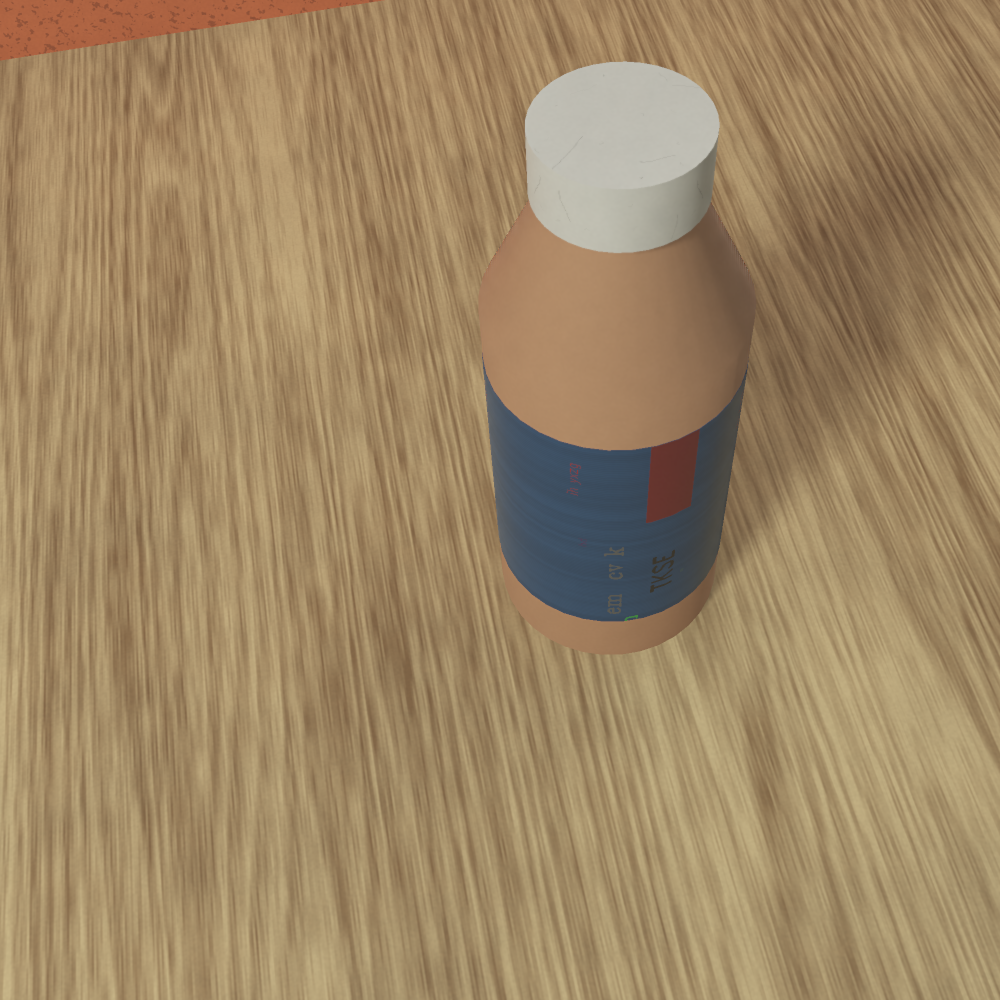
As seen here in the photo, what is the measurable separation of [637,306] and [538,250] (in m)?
0.019

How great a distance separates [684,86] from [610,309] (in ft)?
0.120

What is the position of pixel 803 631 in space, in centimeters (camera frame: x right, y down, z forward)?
(6.8, 2.9, 29.5)

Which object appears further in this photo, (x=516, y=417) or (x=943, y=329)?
(x=943, y=329)

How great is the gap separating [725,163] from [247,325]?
0.477 feet

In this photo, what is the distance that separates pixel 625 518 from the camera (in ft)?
0.818

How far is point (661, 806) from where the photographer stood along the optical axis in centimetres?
27.3

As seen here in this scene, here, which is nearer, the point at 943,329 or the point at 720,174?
the point at 943,329

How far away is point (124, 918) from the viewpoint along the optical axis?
10.44 inches

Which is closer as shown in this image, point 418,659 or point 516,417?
point 516,417

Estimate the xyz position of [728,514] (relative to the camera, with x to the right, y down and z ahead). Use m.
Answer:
(0.054, 0.003, 0.314)

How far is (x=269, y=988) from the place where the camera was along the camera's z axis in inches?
10.08

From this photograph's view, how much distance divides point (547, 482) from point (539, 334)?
35mm

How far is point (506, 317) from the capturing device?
226 millimetres

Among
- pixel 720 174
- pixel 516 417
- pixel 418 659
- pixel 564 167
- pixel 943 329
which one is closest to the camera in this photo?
pixel 564 167

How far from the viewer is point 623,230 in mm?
202

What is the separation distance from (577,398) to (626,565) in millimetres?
52

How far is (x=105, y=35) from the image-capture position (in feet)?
1.408

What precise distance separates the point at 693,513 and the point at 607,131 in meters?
0.083

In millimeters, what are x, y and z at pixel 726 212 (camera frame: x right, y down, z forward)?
(64, -81, 372)

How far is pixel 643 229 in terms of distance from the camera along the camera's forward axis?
20.3 centimetres

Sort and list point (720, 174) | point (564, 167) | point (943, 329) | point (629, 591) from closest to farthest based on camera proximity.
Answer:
1. point (564, 167)
2. point (629, 591)
3. point (943, 329)
4. point (720, 174)

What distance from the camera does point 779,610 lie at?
0.978 ft
